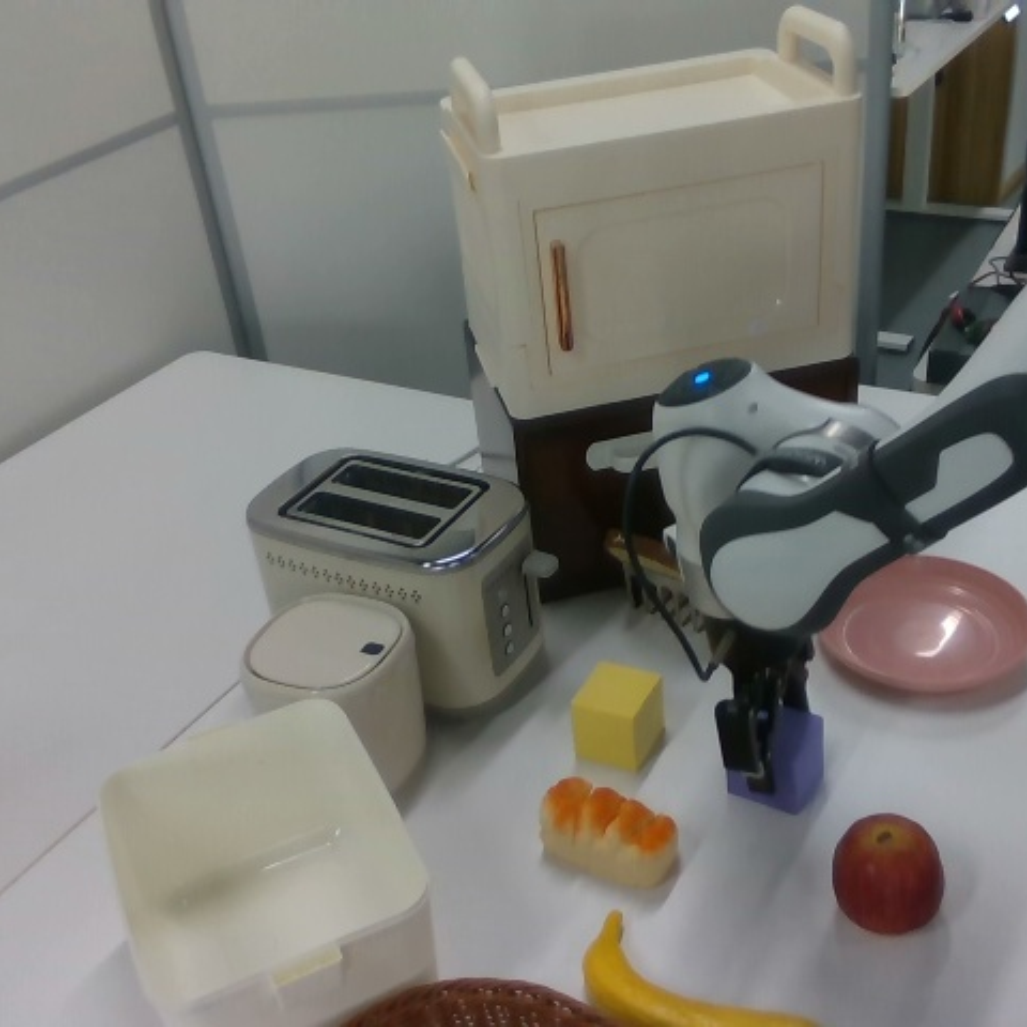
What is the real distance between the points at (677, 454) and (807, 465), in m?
0.103
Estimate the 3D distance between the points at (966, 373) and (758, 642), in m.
0.315
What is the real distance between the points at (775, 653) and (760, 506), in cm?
21.6
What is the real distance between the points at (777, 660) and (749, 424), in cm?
20.0
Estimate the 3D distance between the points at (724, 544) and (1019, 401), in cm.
19.9
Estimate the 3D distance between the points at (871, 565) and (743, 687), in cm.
25.6
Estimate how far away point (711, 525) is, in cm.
81.2
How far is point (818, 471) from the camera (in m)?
0.809
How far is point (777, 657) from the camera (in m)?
0.967
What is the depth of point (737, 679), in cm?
98.3
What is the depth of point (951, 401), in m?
0.700
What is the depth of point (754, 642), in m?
0.958
